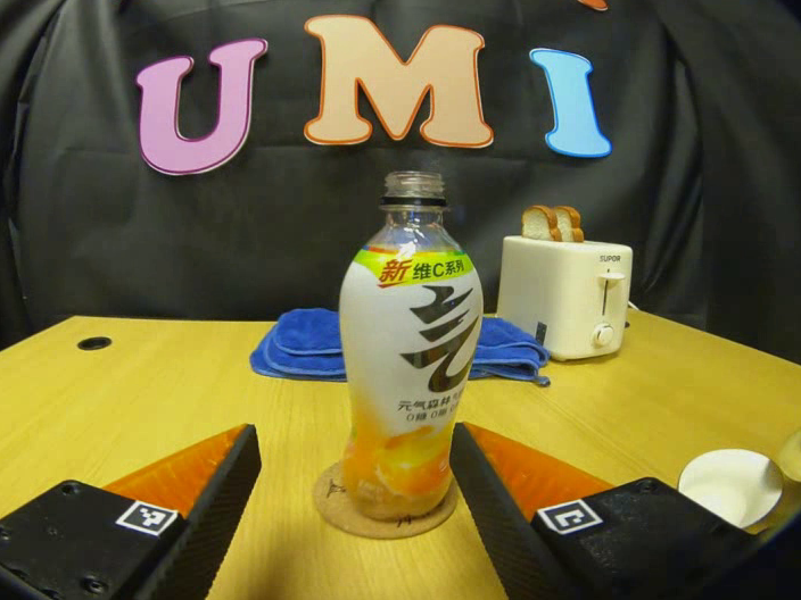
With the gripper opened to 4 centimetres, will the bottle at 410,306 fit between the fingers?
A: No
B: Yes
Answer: A: No
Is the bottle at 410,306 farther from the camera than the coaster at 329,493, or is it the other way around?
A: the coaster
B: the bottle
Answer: A: the coaster
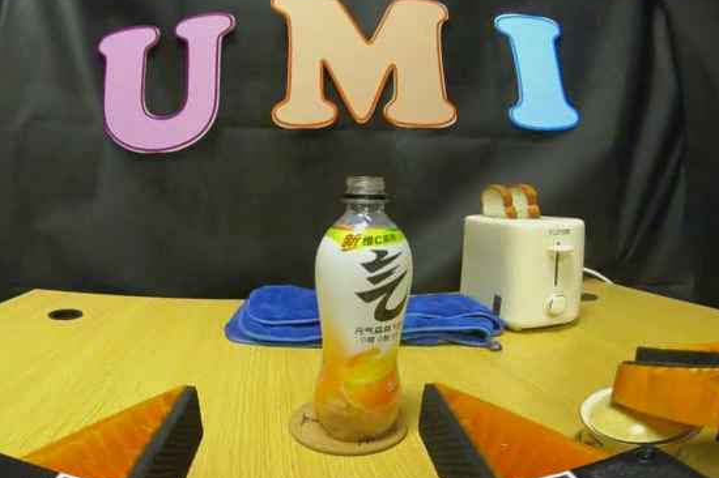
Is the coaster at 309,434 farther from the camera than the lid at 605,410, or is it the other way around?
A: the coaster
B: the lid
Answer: A: the coaster
